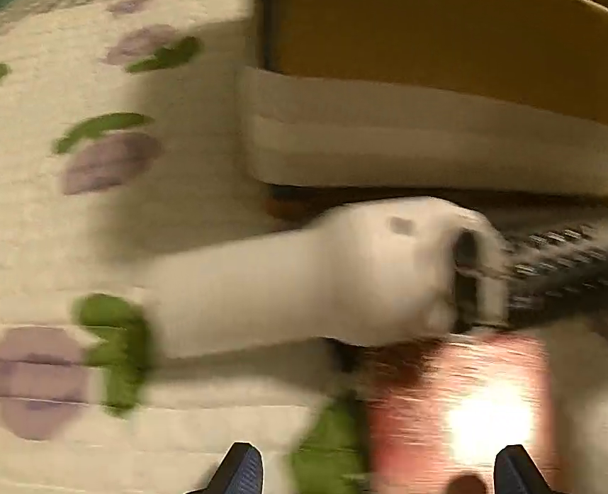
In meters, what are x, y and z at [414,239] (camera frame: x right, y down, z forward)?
(0.029, -0.002, 0.111)

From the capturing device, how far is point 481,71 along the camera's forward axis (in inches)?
4.45

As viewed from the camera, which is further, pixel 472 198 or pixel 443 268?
pixel 472 198

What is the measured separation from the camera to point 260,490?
0.105 m

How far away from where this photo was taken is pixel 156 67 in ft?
0.790

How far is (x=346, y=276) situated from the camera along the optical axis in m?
0.112

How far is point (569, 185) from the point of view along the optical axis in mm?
157

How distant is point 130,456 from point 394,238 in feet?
0.333

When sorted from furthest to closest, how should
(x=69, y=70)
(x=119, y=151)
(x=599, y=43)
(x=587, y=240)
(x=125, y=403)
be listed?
(x=69, y=70) → (x=119, y=151) → (x=587, y=240) → (x=125, y=403) → (x=599, y=43)

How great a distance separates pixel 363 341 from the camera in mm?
116

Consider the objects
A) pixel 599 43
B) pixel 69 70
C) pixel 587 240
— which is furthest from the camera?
pixel 69 70

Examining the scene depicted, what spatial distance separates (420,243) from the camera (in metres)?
0.110

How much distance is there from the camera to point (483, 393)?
0.129 metres

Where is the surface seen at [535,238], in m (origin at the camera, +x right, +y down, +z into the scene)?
(0.091, -0.007, 0.158)

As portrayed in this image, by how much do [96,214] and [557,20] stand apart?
17.9cm

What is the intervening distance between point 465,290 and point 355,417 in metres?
0.056

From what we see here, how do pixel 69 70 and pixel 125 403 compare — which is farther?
pixel 69 70

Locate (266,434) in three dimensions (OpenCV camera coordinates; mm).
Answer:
(-13, 58, 128)

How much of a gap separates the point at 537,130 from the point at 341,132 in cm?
6.7

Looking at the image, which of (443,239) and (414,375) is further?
(414,375)

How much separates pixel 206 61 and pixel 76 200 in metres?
0.115

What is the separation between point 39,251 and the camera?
15.9 centimetres

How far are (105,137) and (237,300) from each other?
14.1 centimetres
